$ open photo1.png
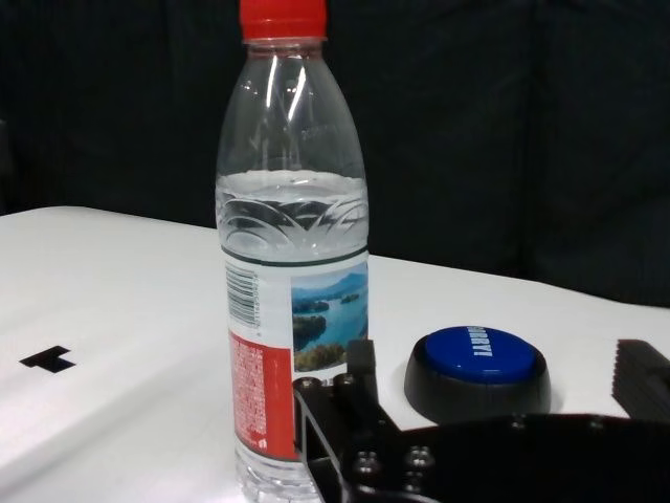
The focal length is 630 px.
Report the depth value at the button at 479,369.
35.5 cm.

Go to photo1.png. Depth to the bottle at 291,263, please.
24.2 cm.

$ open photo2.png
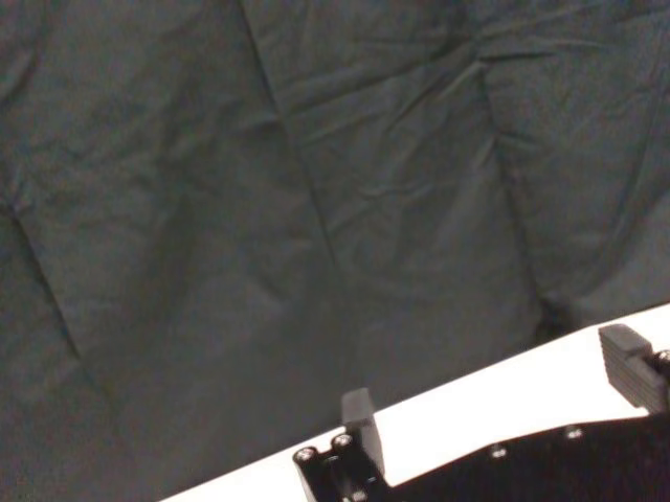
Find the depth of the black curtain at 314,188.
47.9 cm.

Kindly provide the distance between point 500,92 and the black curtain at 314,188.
17.6 cm.

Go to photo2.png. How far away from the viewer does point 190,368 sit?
49.2 cm.

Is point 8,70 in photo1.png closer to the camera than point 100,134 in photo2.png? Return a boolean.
False

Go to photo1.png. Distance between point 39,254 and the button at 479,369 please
50.8 cm.

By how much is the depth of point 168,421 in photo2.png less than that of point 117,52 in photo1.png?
22.0 cm.

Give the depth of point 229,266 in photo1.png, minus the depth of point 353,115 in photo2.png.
-21.6 cm.

